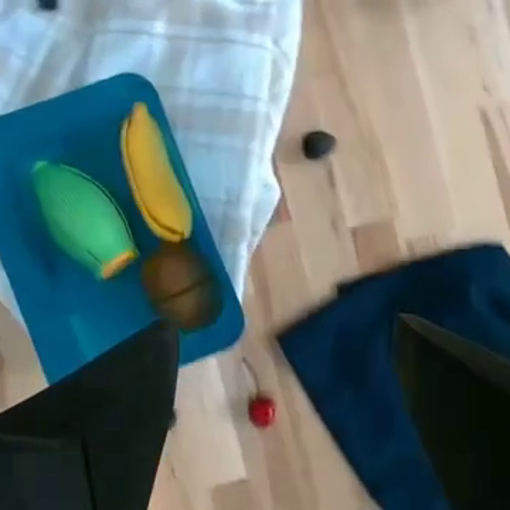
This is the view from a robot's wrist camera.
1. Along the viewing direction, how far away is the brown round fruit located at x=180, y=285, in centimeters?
About 30.5 centimeters from the camera.
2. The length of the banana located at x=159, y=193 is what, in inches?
close to 3.6 inches
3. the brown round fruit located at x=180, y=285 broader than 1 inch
yes
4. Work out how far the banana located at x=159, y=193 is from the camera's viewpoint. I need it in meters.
Depth: 0.315 meters.
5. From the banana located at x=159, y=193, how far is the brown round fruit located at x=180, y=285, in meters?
0.065 meters or so.
